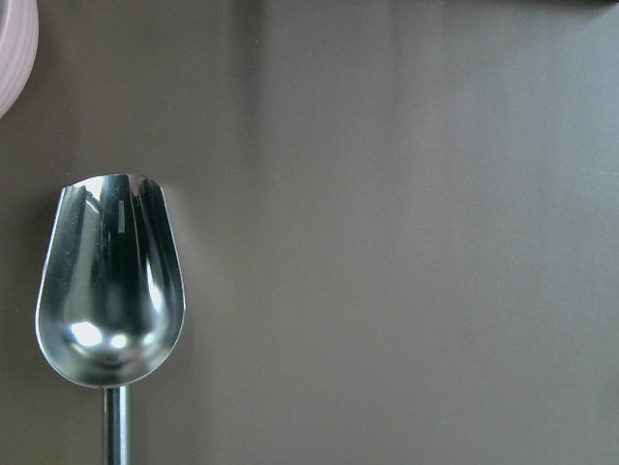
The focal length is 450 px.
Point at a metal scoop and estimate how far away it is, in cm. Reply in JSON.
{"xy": [110, 290], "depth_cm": 31.7}
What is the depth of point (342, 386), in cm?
36.4
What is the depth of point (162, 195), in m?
0.33
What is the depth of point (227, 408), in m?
0.36
